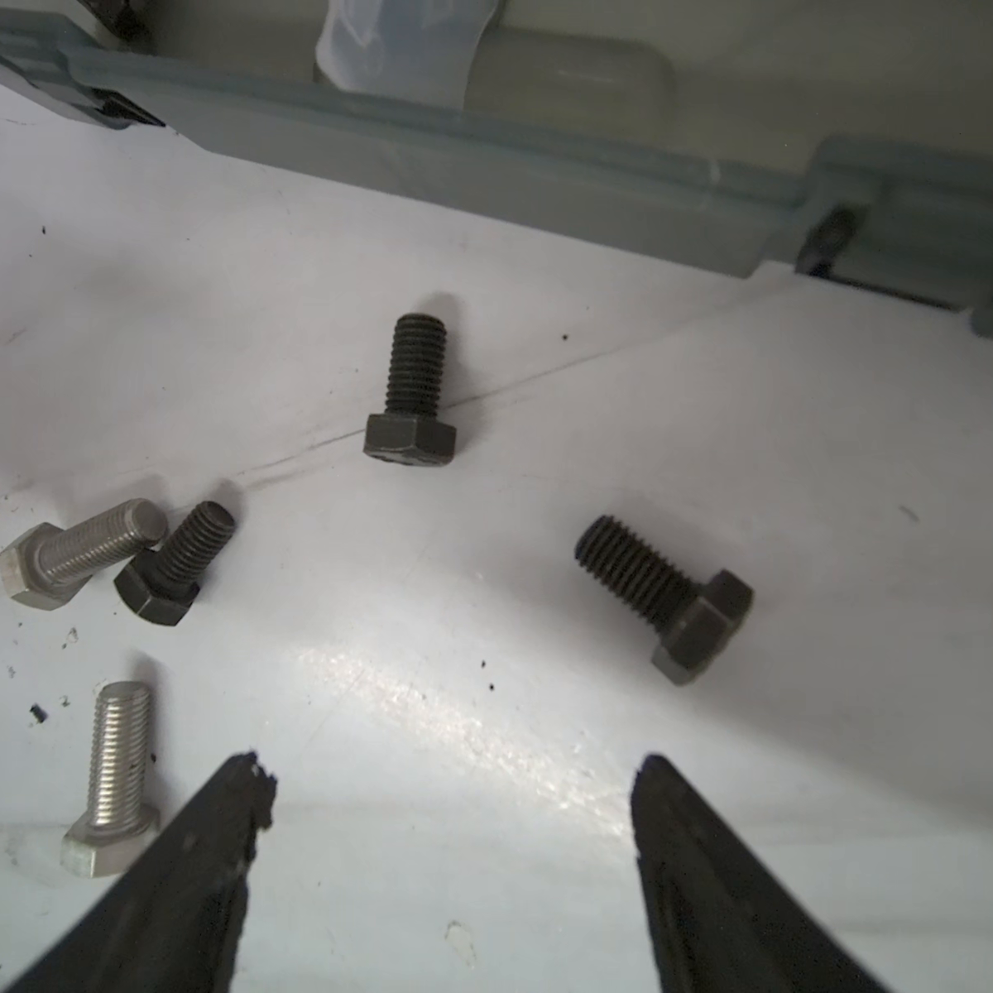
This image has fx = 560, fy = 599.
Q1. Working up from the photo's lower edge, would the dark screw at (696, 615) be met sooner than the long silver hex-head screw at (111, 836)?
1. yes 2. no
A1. 2.

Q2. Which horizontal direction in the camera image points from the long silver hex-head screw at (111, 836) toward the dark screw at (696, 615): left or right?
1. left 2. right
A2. 2.

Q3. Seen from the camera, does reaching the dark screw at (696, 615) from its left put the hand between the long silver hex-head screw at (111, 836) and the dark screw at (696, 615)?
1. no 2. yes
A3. 2.

